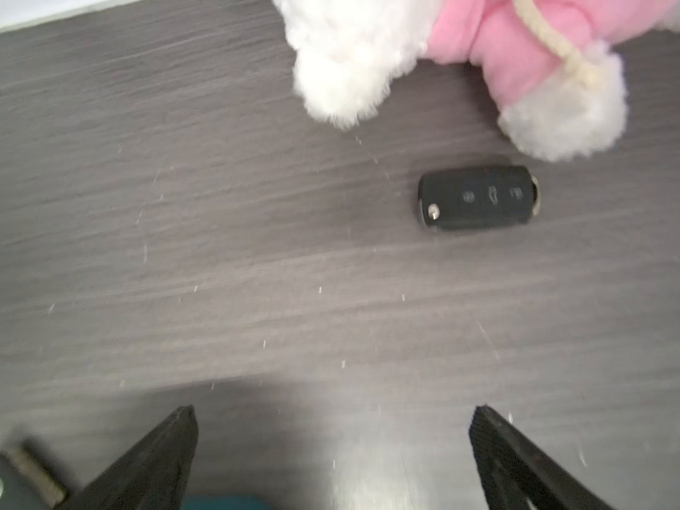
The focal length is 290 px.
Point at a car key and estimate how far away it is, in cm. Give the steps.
Location: (483, 197)
Edge pixels: (419, 203), (539, 192)
Size in pixels = sqrt((539 - 419)^2 + (203 - 192)^2) = 121 px
Real size: about 7.0 cm
Depth = focal length * real size / size in pixels = 290 * 7.0 / 121 = 16.8 cm
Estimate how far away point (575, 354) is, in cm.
17.0
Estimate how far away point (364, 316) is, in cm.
18.6
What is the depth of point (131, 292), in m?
0.208
